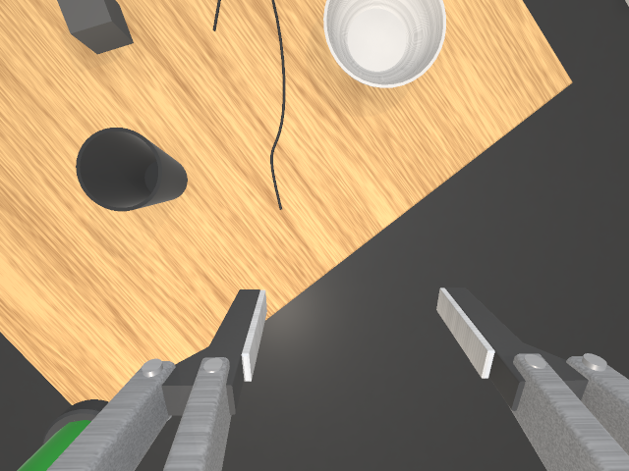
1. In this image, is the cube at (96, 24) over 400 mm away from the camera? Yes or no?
No
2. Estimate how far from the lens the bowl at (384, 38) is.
I'd estimate 332 mm.
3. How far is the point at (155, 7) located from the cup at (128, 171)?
I'd say 174 mm.
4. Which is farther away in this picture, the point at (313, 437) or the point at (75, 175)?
The point at (313, 437).
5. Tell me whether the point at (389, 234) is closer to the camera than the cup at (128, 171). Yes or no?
No
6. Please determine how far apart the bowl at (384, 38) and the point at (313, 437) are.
I get 1434 mm.
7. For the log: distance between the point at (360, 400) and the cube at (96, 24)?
Estimated: 1401 mm.
